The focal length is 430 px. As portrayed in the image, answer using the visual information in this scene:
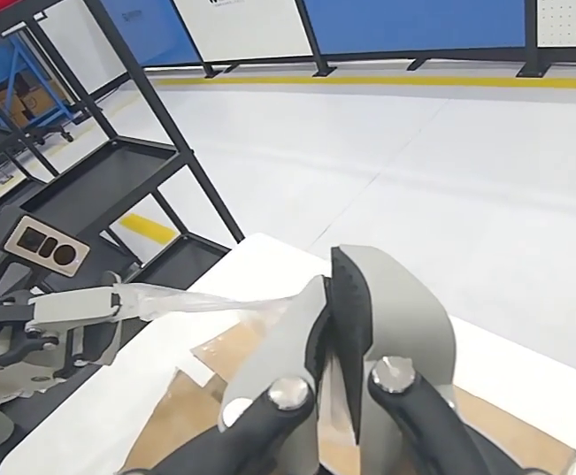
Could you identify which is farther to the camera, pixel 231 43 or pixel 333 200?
pixel 231 43

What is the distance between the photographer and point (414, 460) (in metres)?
0.072

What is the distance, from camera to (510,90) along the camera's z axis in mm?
1961

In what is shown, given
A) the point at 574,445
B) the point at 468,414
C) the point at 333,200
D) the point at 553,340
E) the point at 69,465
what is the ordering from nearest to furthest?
the point at 468,414, the point at 574,445, the point at 69,465, the point at 553,340, the point at 333,200

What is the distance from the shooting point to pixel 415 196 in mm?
1619

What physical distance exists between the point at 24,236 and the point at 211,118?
106.37 inches

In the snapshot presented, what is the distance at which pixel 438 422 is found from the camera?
0.236 ft

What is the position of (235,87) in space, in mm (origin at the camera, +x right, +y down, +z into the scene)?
(-391, -1072, 3241)

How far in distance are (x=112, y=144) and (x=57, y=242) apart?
0.809 meters

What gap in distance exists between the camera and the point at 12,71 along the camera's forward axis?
3.153 meters

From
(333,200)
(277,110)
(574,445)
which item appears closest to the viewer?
(574,445)

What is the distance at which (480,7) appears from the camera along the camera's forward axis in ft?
6.651

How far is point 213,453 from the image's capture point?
73 mm

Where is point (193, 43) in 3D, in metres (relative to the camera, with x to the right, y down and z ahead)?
(-0.750, -1.495, 3.519)

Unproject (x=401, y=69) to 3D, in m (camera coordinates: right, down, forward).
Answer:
(0.663, -1.000, 2.532)

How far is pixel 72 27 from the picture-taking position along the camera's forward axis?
11.576 ft

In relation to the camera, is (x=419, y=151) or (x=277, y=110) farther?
(x=277, y=110)

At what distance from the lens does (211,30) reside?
3329mm

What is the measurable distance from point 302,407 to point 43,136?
3.868 m

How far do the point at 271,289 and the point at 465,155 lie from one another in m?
1.298

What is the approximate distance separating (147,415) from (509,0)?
89.35 inches

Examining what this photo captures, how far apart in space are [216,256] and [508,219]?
0.947 m
